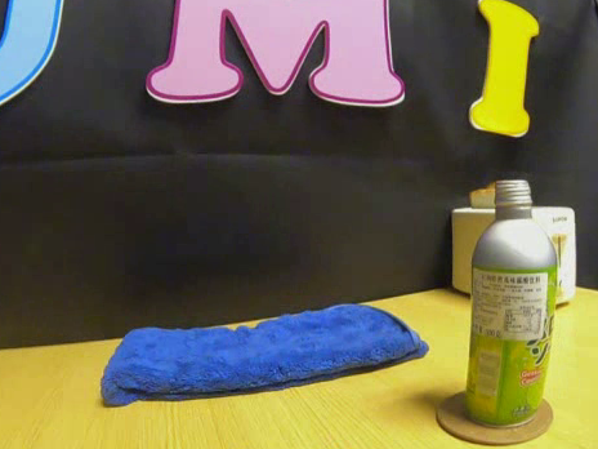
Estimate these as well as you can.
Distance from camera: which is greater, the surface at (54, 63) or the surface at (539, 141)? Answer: Farther: the surface at (539, 141)
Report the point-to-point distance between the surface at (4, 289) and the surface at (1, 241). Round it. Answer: The distance is about 8 cm.
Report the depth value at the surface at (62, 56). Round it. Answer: The surface at (62, 56) sits about 41 cm away.
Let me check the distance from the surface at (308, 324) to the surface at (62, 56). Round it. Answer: Estimated: 51 cm.
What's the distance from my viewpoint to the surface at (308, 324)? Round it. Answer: Roughly 54 cm from the viewpoint.
